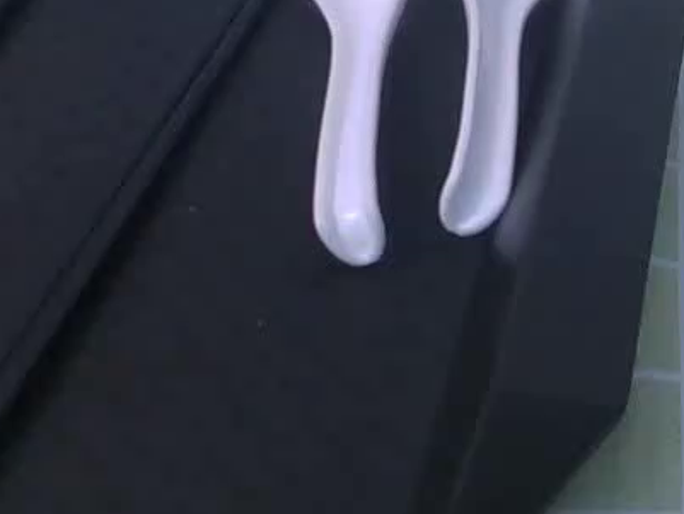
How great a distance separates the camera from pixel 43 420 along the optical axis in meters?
0.309

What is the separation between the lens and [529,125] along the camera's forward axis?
1.217 ft

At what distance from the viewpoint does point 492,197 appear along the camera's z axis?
1.147ft

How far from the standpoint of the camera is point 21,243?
35.0cm

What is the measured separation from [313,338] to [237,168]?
62 mm

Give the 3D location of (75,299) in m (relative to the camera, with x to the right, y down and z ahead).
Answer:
(-0.055, 0.009, 0.335)

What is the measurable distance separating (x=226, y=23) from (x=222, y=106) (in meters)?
0.036

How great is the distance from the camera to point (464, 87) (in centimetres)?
39.5

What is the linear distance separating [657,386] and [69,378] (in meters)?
0.119

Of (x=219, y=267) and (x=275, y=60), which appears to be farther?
(x=275, y=60)

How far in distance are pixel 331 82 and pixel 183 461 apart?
4.54 inches

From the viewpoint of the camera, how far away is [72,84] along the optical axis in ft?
1.298

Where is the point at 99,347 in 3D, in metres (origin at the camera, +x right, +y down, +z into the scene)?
(-0.049, 0.019, 0.325)

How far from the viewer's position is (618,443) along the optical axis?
0.996 ft

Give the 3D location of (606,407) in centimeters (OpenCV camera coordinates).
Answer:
(4.7, 2.7, 27.4)

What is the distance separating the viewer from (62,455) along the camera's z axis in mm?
302

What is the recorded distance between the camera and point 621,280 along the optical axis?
0.990ft

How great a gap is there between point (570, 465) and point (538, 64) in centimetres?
15.4

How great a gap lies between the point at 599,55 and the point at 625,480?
0.371ft
